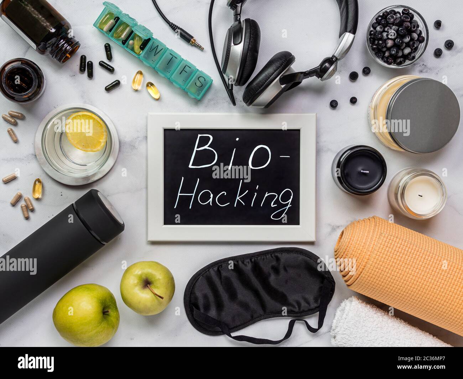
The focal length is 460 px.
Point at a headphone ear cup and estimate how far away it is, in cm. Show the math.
Location: (249, 52)
Edge pixels: (243, 85), (254, 20)
Size in the image = sqrt((254 - 243)^2 + (85 - 20)^2) = 66 px
Actual size ≈ 7.8 cm
Depth = focal length * actual size / size in the image = 460 * 7.8 / 66 = 54.4 cm
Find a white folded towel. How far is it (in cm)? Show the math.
Location: (375, 328)
Edge pixels: (333, 320), (450, 345)
Size in the image = sqrt((450 - 333)^2 + (345 - 320)^2) = 120 px
Actual size ≈ 15.4 cm
Depth = focal length * actual size / size in the image = 460 * 15.4 / 120 = 59.0 cm
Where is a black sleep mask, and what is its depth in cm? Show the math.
Location: (258, 292)
Edge pixels: (185, 304), (333, 279)
Size in the image = sqrt((333 - 185)^2 + (304 - 279)^2) = 150 px
Actual size ≈ 19.9 cm
Depth = focal length * actual size / size in the image = 460 * 19.9 / 150 = 61.0 cm
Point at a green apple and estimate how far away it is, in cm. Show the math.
Location: (87, 315)
Edge pixels: (55, 324), (116, 307)
Size in the image = sqrt((116 - 55)^2 + (324 - 307)^2) = 63 px
Actual size ≈ 7.8 cm
Depth = focal length * actual size / size in the image = 460 * 7.8 / 63 = 57.0 cm
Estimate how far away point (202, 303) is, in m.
0.61
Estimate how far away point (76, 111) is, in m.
0.57
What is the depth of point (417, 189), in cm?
58.7
